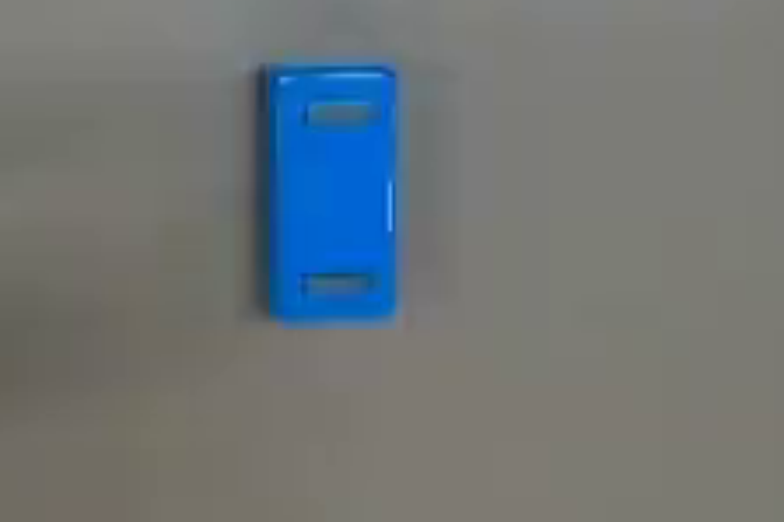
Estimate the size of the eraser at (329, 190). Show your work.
Actual size: about 11.1 cm
Opposite edges: (329, 64), (329, 324)
Apparent size = 324 - 64 = 260 px
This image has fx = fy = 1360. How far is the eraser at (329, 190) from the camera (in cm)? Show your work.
Depth = focal length * actual size / apparent size = 1360 * 11.1 / 260 = 58.1 cm
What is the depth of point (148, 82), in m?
0.588
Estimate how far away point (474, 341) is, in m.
0.610
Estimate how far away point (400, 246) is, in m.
0.603
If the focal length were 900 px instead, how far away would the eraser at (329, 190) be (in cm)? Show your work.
Depth = focal length * actual size / apparent size = 900 * 11.1 / 260 = 38.4 cm
